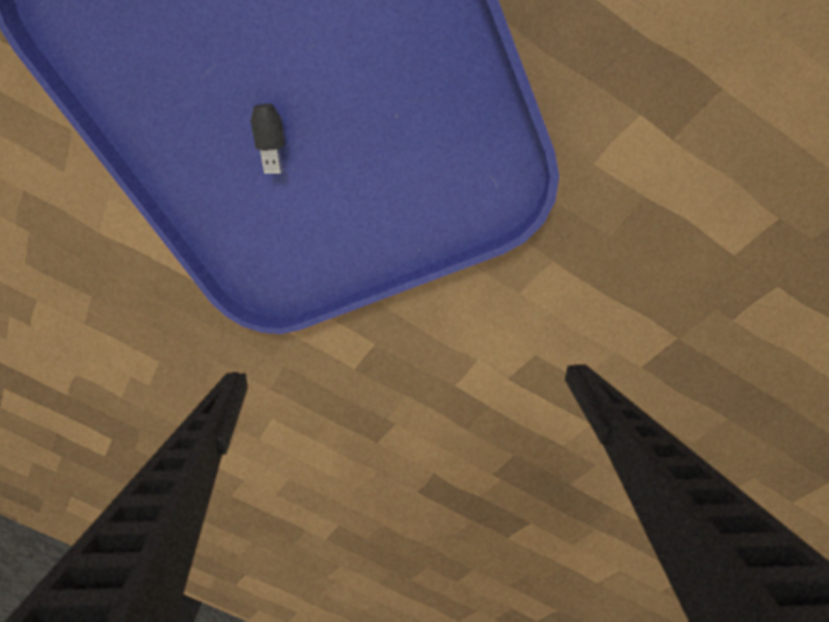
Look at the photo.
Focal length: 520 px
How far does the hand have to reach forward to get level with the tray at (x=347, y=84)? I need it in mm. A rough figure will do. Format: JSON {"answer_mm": 131}
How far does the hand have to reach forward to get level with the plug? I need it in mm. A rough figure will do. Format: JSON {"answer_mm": 126}
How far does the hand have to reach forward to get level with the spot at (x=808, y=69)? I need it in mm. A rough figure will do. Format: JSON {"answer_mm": 101}
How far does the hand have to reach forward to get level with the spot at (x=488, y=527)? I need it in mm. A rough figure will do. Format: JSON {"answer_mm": 148}
